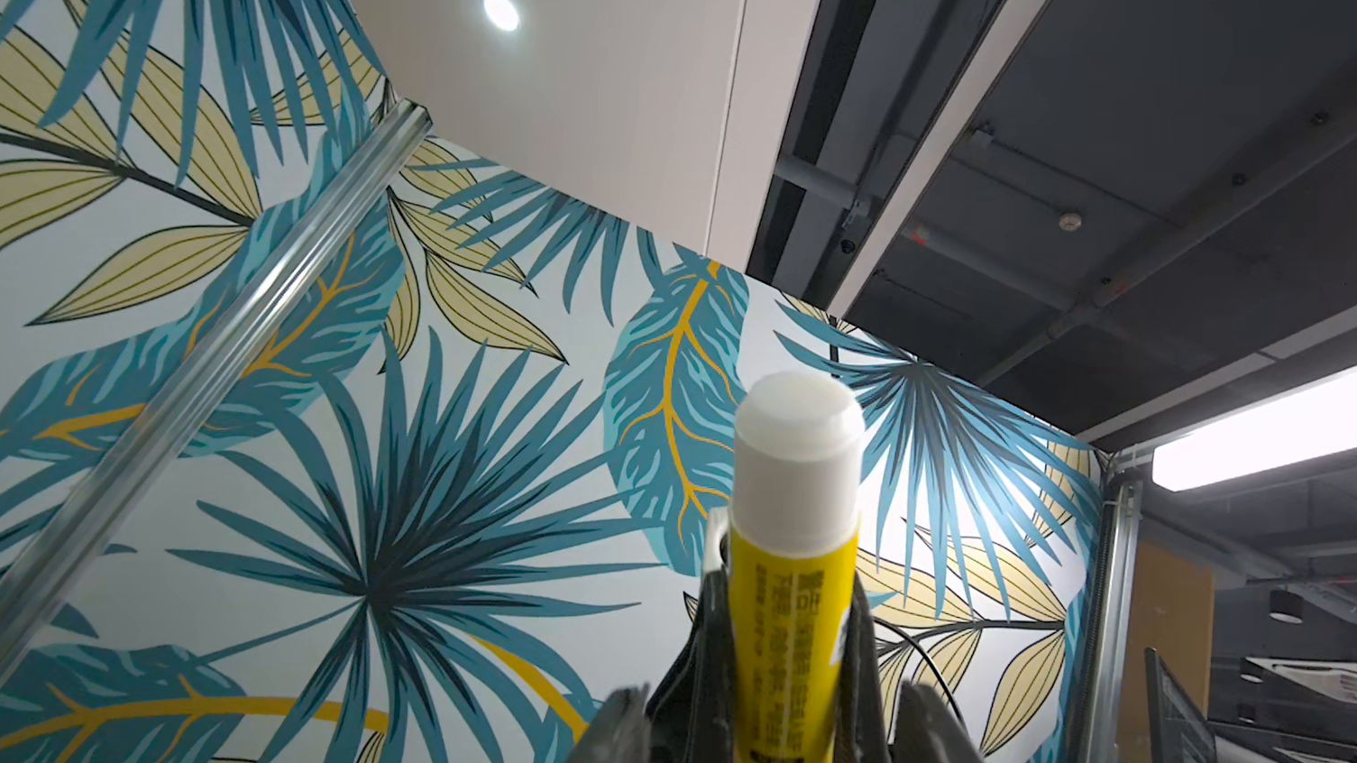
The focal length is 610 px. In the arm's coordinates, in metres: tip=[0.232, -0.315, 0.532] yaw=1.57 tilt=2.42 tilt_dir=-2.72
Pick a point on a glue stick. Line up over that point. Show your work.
Glue stick: pixel (797, 421)
Going straight down, the gripper lands at: (768, 708)
Offset right in the picture ≈ -0.009 m (measured in the arm's xy plane; from this camera angle, the point appears right of the landing spot)
Offset up in the picture ≈ -0.017 m (measured in the arm's xy plane; from this camera angle, the point appears above the landing spot)
Picture right, in the arm's axes = (cos(yaw), sin(yaw)) = (cos(1.57), sin(1.57)) = (0.001, 1.000)
Picture up, in the arm's axes = (-sin(yaw), cos(yaw)) = (-1.000, 0.001)
Move = offset right * picture right + offset up * picture up = -0.009 * (0.001, 1.000) + (-0.017) * (-1.000, 0.001) = (0.017, -0.009) m
Target = tip + move = (0.232, -0.315) + (0.017, -0.009) = (0.249, -0.324) m
Distance to move = sqrt(0.017^2 + (-0.009)^2) = 0.019 m
Lined up to begin with (within 0.02 m)? 0.019 < 0.02, so yes
